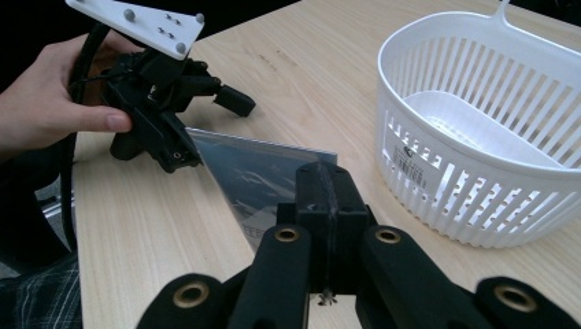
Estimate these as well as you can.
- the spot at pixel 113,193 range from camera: 11.6 in
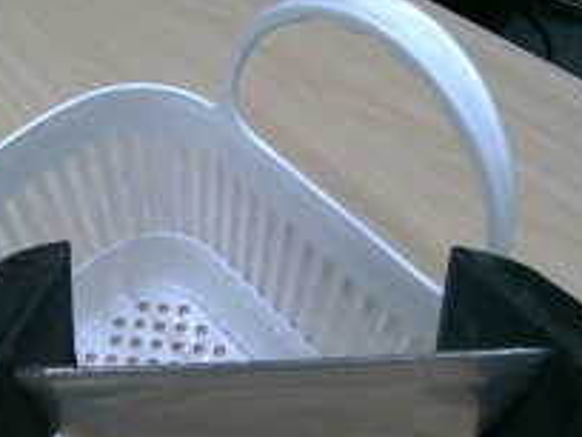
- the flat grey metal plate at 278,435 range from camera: 2.9 in
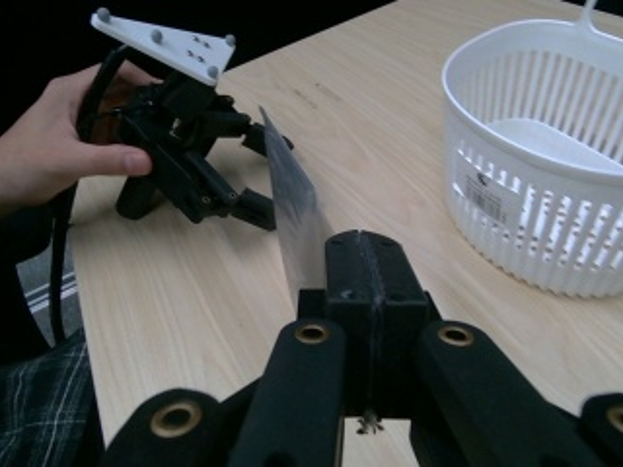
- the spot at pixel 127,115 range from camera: 11.0 in
